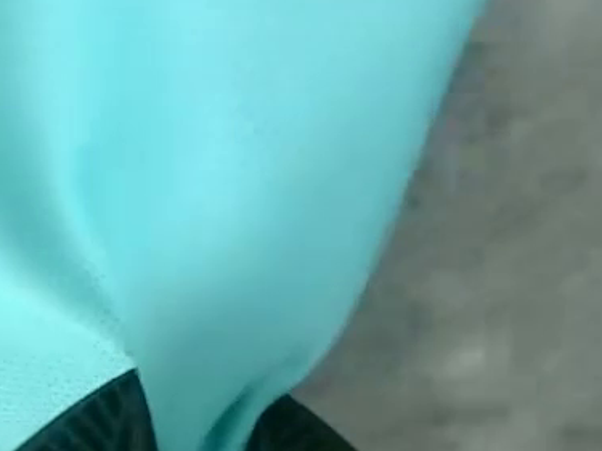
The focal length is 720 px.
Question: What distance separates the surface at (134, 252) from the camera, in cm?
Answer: 13.9

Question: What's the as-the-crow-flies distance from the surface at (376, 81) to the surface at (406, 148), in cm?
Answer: 1.4

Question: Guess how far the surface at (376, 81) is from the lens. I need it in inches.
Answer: 5.1

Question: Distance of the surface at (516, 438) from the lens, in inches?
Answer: 6.5

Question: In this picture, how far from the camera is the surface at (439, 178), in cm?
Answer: 14.0

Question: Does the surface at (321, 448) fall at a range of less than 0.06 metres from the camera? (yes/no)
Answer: No

